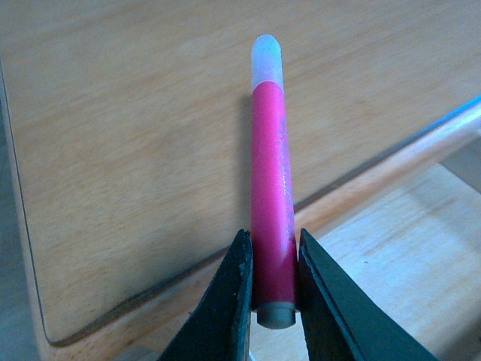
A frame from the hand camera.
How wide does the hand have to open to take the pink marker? 1.5cm
